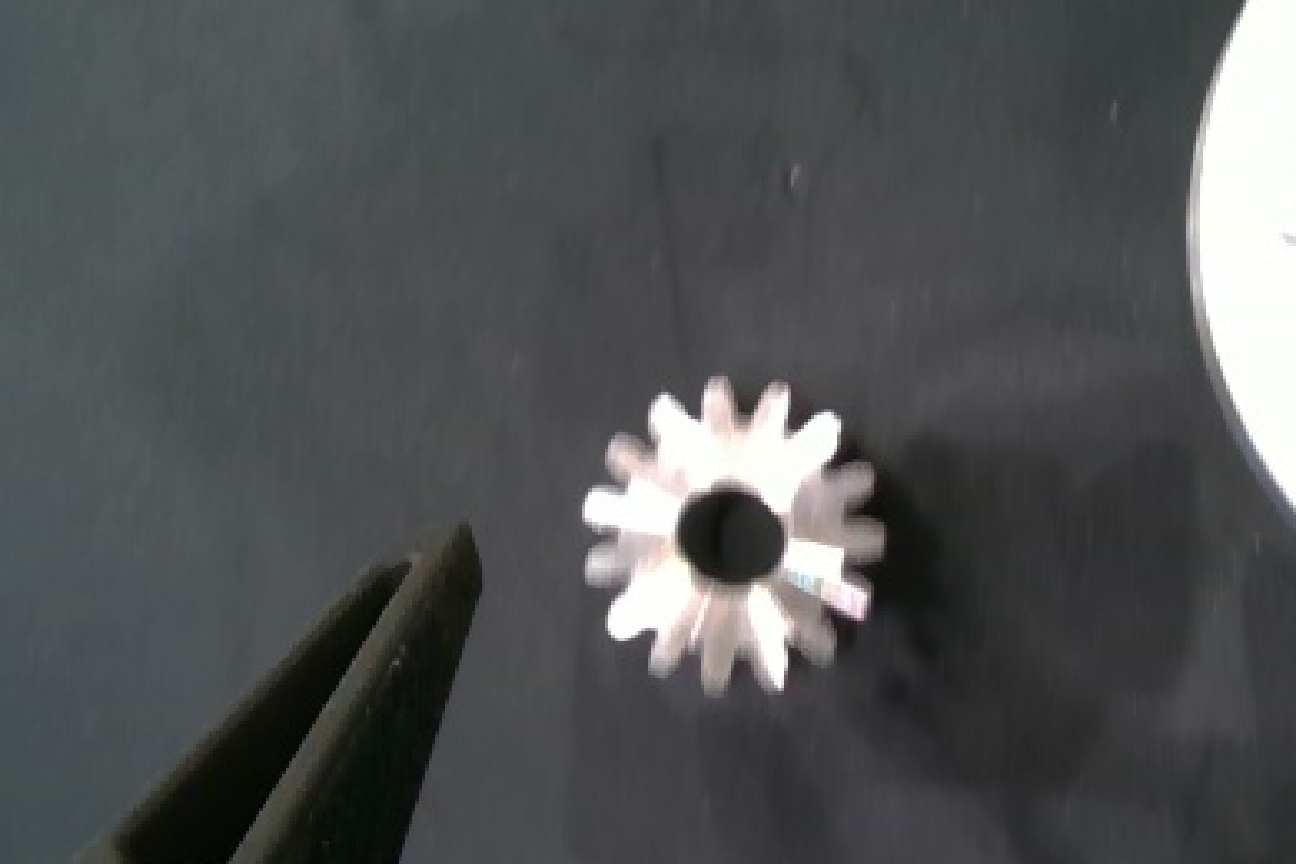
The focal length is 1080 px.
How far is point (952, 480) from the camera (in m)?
0.17
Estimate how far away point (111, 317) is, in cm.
17.9
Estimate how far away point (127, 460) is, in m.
0.18
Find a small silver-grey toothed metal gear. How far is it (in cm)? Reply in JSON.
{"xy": [732, 613], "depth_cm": 14.9}
